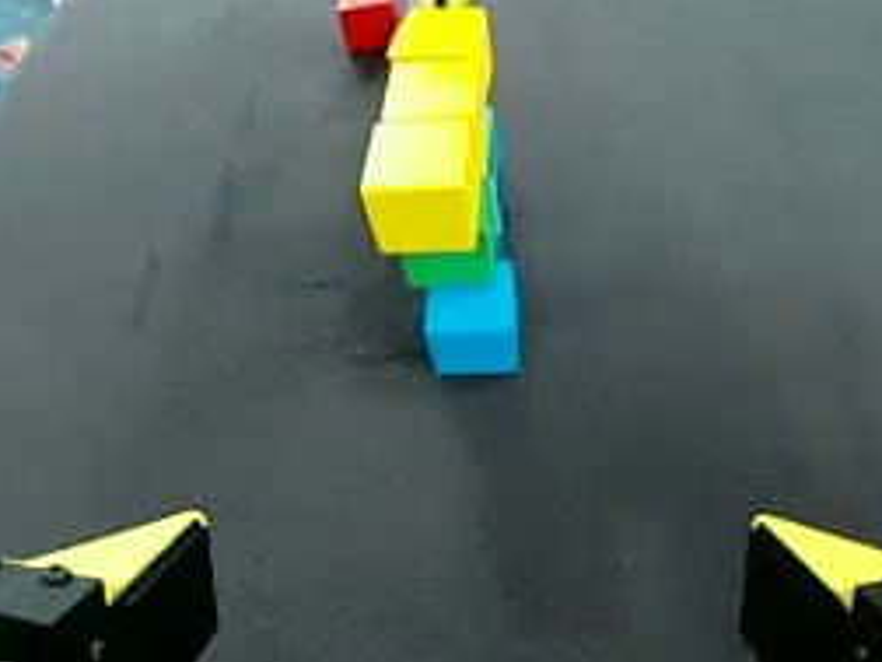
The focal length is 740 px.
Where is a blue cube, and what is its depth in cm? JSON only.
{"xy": [467, 320], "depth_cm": 24.8}
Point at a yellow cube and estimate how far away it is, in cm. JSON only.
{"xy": [421, 169], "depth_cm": 21.1}
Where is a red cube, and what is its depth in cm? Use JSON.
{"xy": [365, 5], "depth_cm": 38.2}
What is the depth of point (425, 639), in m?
0.210
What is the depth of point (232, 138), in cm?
37.1
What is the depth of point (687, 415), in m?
0.250
